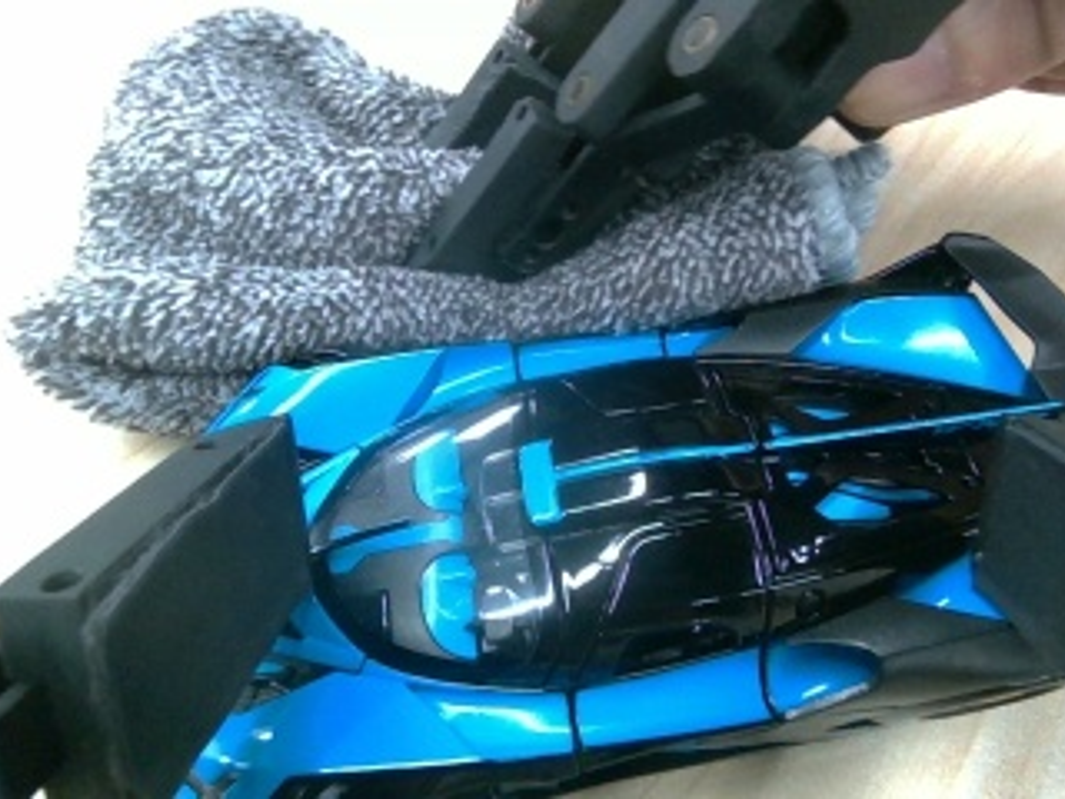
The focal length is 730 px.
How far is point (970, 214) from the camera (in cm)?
17.4
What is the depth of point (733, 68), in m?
0.084
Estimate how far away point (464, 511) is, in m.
0.099
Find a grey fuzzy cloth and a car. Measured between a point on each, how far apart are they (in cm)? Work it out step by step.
Grey fuzzy cloth: at (271, 181), depth ≈ 11.8 cm
Car: at (643, 521), depth ≈ 9.0 cm
Offset across the image ≈ 7.7 cm
Depth offset = 11.8 - 9.0 = 2.8 cm
Distance = sqrt(offset across the image^2 + depth offset^2) = sqrt(7.7^2 + 2.8^2) = 8.2 cm
